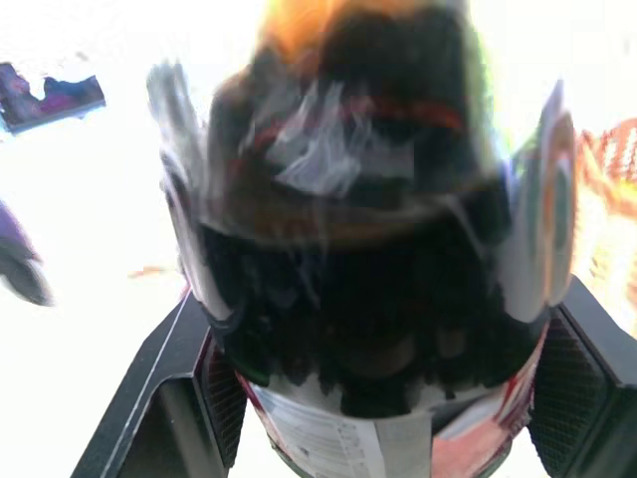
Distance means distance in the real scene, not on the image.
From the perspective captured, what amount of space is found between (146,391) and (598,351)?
0.223ft

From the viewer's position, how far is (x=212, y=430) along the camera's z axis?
0.063 m

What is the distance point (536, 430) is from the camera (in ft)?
0.226

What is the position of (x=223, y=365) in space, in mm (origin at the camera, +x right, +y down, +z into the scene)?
(-15, 21, 64)

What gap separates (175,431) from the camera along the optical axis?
0.059 m

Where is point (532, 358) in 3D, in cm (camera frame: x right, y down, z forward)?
(3.4, 1.9, 6.0)

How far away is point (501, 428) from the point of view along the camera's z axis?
62mm

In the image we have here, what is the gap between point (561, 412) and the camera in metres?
0.063

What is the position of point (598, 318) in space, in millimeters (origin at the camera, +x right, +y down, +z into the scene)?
(46, 13, 63)

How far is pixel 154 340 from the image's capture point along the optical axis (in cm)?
6.5

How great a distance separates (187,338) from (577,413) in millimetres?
63

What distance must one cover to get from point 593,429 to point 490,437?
0.048 feet

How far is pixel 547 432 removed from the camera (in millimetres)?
66

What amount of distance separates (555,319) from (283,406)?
0.048 metres

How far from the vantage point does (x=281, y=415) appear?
0.060 metres

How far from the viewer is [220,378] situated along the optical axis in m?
0.063
